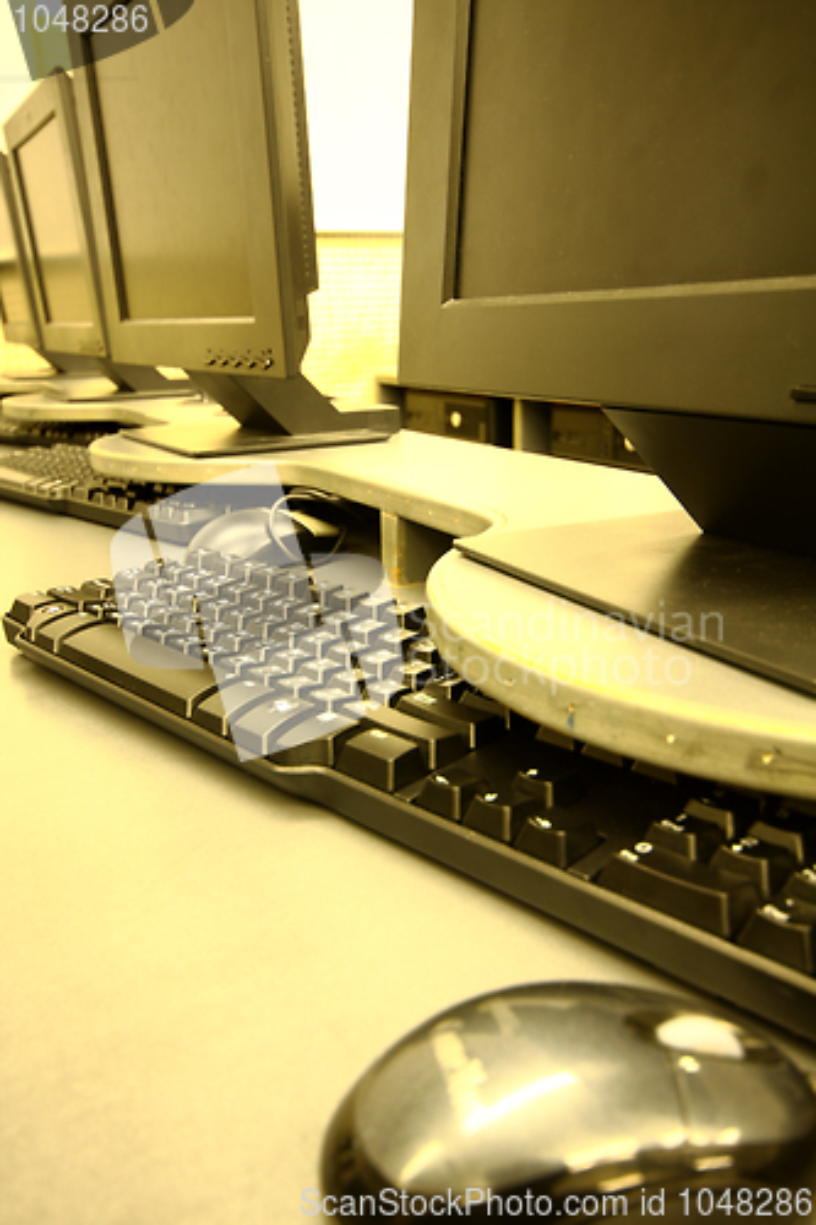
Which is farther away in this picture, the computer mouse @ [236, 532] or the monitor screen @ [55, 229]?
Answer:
The monitor screen
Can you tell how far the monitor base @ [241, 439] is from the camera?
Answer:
99.7 cm
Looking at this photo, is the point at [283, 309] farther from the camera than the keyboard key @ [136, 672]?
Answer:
Yes
